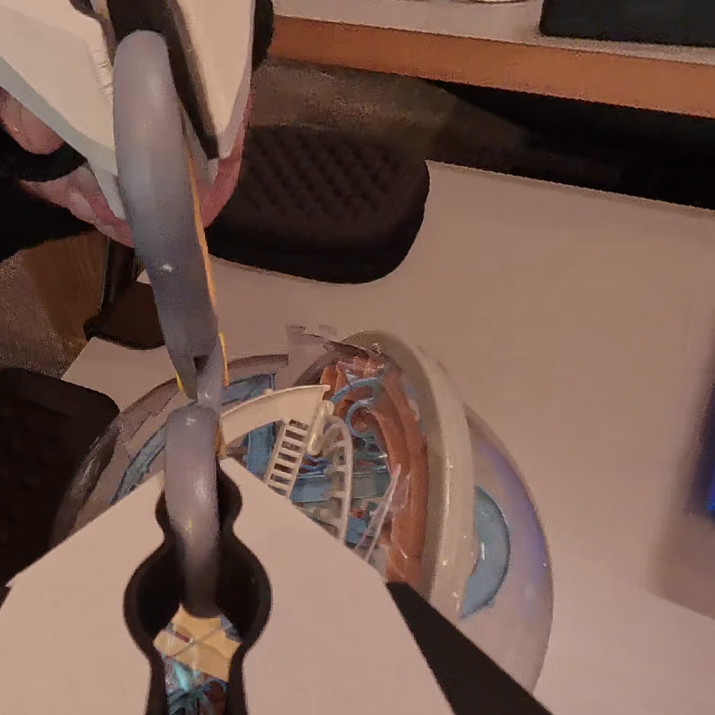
Nearer to camera: the spot at (390,549), or the spot at (252,557)?

The spot at (252,557)

Identify the one closer to the camera: the spot at (153,576) or the spot at (538,496).

The spot at (153,576)

As seen in the photo, which lies farther from the camera: the spot at (173,124) or the spot at (433,711)?

The spot at (173,124)

45 cm — is the spot at (58,295) closer than that to the camera?

Nope

